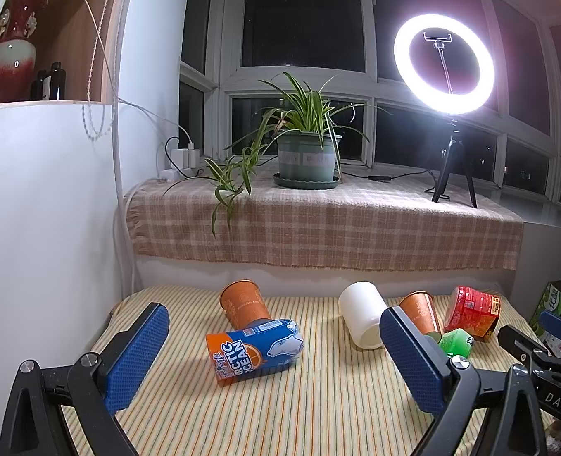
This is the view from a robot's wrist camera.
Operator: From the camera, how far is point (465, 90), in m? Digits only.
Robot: 0.404
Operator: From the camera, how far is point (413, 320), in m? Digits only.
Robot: 0.339
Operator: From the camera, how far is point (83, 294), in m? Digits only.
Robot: 0.341
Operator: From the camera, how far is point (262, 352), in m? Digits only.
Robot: 0.287
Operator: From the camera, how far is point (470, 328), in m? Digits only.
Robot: 0.316
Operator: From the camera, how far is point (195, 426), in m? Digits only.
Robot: 0.213
